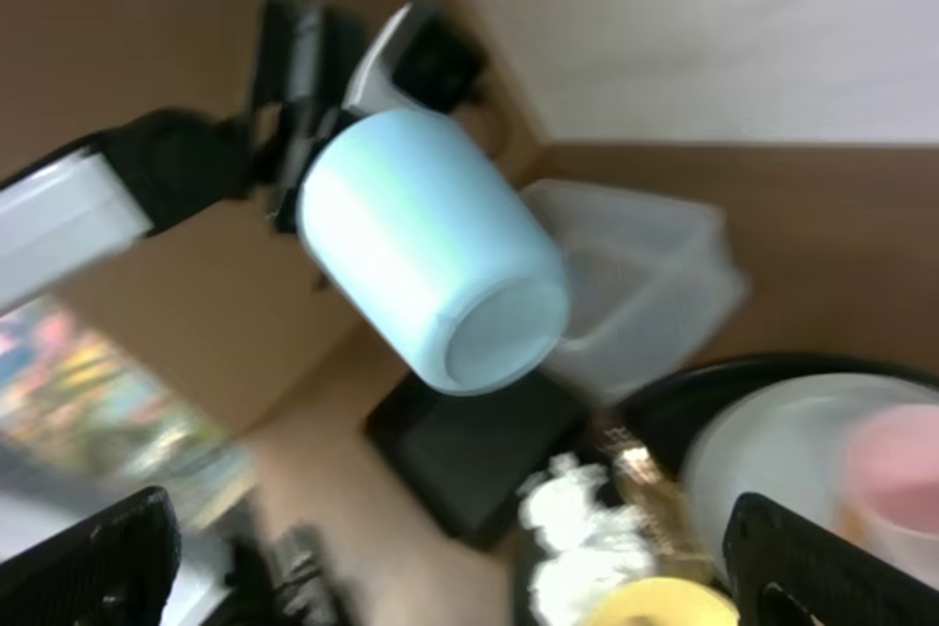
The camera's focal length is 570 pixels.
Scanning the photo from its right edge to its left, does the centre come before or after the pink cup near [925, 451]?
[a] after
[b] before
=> [a]
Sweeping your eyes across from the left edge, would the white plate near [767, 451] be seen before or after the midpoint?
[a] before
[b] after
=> [b]
